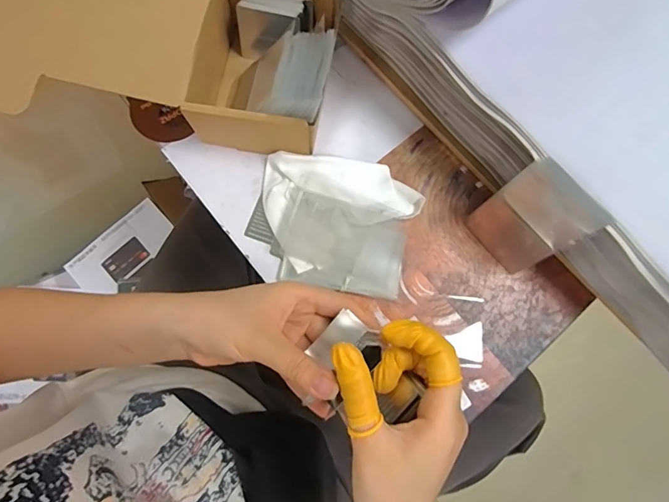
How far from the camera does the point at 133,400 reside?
394 millimetres

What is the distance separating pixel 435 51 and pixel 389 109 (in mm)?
78

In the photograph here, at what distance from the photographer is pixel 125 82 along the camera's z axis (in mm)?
307

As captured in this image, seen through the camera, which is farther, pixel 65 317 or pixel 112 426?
pixel 112 426

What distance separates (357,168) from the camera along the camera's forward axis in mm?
350

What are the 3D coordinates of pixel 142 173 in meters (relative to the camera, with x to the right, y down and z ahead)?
(-0.436, -0.178, 0.958)

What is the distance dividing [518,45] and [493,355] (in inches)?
8.92

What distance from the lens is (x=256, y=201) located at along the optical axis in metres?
0.351

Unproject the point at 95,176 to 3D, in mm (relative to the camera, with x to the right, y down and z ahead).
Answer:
(-523, -166, 924)

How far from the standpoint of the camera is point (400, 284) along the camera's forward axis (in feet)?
1.116

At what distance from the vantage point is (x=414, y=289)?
1.118 feet

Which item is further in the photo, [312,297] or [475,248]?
[475,248]

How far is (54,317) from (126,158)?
71.8 cm

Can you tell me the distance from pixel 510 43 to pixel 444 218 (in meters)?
0.138

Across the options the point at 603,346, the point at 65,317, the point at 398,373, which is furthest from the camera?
the point at 603,346

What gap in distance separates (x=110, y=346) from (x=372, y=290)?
19.6cm

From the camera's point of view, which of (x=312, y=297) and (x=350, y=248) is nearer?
(x=312, y=297)

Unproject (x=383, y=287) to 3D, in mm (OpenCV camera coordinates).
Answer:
(39, 28, 338)

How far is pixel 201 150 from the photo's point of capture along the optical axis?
14.07 inches

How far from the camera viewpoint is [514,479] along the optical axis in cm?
112.3

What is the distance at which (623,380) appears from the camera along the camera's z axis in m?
1.039

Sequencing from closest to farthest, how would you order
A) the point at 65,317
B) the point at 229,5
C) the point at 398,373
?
1. the point at 398,373
2. the point at 65,317
3. the point at 229,5

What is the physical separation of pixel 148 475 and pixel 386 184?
11.75 inches
